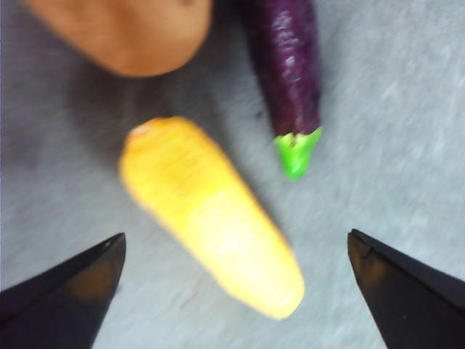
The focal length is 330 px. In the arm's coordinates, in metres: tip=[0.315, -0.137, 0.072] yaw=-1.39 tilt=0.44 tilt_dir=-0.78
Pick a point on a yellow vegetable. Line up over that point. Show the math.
Yellow vegetable: pixel (179, 176)
Spot straight below the gripper: (221, 228)
Gap right in the image: about -0.019 m
Gap up in the image: about 0.026 m
Image right, in the arm's axes = (cos(yaw), sin(yaw)) = (cos(-1.39), sin(-1.39)) = (0.180, -0.984)
Image up, in the arm's axes = (-sin(yaw), cos(yaw)) = (0.984, 0.180)
Move = gap right * image right + gap up * image up = -0.019 * (0.180, -0.984) + 0.026 * (0.984, 0.180) = (0.022, 0.023) m
New position = tip + move = (0.315, -0.137) + (0.022, 0.023) = (0.337, -0.114) m
Length of the move = sqrt(0.022^2 + 0.023^2) = 0.032 m
Lined up before moving (within 0.02 m)? 0.032 >= 0.02, so no
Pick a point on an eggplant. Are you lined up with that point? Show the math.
Eggplant: pixel (281, 30)
Spot straight below the gripper: (221, 228)
Gap right in the image: about 0.033 m
Gap up in the image: about 0.093 m
Image right, in the arm's axes = (cos(yaw), sin(yaw)) = (cos(-1.39), sin(-1.39)) = (0.180, -0.984)
Image up, in the arm's axes = (-sin(yaw), cos(yaw)) = (0.984, 0.180)
Move = gap right * image right + gap up * image up = 0.033 * (0.180, -0.984) + 0.093 * (0.984, 0.180) = (0.097, -0.016) m
New position = tip + move = (0.315, -0.137) + (0.097, -0.016) = (0.412, -0.153) m
Length of the move = sqrt(0.097^2 + (-0.016)^2) = 0.098 m
Lined up (within 0.02 m)? 0.098 >= 0.02, so no
